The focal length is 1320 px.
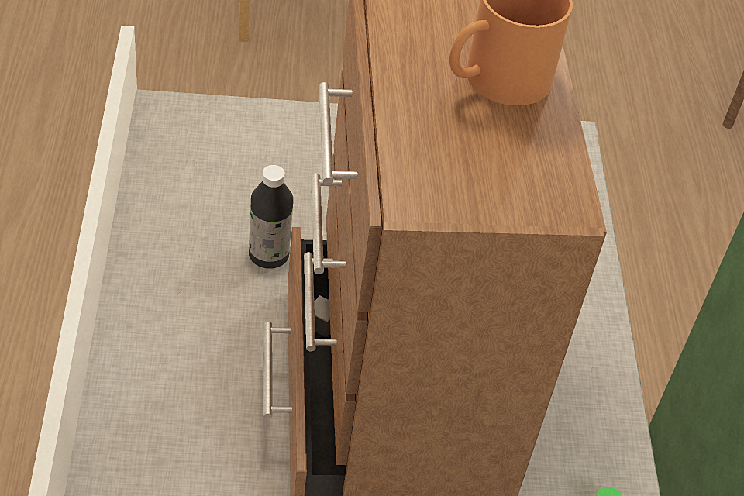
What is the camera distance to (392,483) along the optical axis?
151.3cm

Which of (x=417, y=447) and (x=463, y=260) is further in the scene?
(x=417, y=447)

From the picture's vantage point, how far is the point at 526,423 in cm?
143.7

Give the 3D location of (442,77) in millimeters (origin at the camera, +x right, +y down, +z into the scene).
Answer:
(72, -175, 1344)

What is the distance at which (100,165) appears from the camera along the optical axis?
1.83 meters

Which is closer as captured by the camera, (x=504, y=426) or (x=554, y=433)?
(x=504, y=426)

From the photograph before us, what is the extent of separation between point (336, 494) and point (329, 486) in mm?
20

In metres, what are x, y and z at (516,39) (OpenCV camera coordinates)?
(0.139, -0.201, 1.265)

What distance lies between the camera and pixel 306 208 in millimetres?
1982

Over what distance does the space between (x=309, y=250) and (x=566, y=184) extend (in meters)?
0.60

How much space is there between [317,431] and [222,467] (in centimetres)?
13.0

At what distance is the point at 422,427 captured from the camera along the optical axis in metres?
1.43

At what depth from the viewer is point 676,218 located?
3.30 meters

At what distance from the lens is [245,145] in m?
2.06

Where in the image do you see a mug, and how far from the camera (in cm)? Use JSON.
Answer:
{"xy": [513, 49], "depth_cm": 127.4}

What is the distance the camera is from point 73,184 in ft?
10.42

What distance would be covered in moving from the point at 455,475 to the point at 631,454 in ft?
1.11

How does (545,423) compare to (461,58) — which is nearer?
(461,58)
